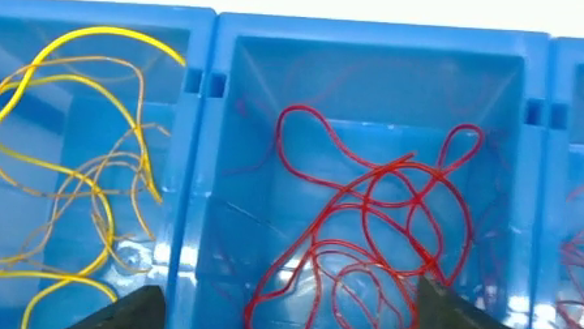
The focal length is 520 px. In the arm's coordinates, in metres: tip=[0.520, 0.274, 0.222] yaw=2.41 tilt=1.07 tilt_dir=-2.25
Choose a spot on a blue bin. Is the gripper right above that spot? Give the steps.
Blue bin: pixel (213, 41)
Going straight down, the gripper lands at: (329, 311)
Offset right in the picture ≈ -0.047 m
Offset up in the picture ≈ 0.122 m
Picture right, in the arm's axes = (cos(yaw), sin(yaw)) = (cos(2.41), sin(2.41)) = (-0.744, 0.668)
Picture up, in the arm's axes = (-sin(yaw), cos(yaw)) = (-0.668, -0.744)
Move = offset right × picture right + offset up × picture up = -0.047 × (-0.744, 0.668) + 0.122 × (-0.668, -0.744) = (-0.047, -0.122) m
New position = tip + move = (0.520, 0.274) + (-0.047, -0.122) = (0.473, 0.152) m
Distance to move = √((-0.047)² + (-0.122)²) = 0.131 m
Lined up (within 0.02 m)? 0.131 ≥ 0.02, so no
